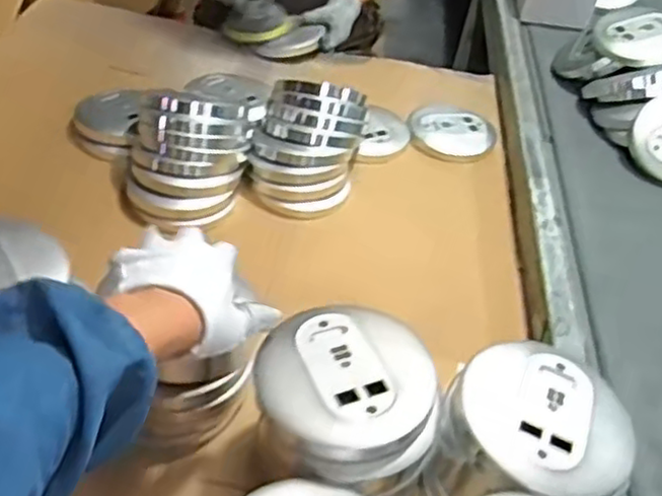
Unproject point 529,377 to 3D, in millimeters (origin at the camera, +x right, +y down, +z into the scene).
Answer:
(148, 97, 523)

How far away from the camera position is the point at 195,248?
50.5 cm

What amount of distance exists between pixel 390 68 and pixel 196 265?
0.731 m

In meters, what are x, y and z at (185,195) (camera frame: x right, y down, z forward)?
(-0.173, -0.063, 0.824)

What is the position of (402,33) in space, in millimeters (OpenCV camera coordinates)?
(249, -742, 2425)

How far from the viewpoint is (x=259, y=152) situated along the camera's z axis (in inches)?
33.85

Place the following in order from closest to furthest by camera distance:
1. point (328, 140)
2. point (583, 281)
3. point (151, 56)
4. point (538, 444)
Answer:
point (538, 444) < point (583, 281) < point (328, 140) < point (151, 56)

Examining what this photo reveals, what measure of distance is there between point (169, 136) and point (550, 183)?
47.1cm

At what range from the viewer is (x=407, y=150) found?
960mm

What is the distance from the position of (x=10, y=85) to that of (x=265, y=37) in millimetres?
395

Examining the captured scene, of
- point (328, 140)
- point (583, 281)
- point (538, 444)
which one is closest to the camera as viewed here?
point (538, 444)

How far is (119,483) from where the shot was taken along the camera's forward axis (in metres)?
0.537

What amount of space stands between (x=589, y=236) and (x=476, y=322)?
183 millimetres

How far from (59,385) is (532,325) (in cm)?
54.4

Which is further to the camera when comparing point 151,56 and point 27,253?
point 151,56

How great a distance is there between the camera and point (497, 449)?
49.1 cm

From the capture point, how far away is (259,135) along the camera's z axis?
0.869 meters

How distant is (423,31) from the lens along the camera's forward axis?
2.419 m

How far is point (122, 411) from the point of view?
0.364 m

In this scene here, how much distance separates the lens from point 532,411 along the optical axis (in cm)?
50.2

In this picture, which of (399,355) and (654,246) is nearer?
(399,355)

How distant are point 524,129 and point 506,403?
54.3 cm

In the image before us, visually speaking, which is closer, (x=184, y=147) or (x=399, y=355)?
(x=399, y=355)
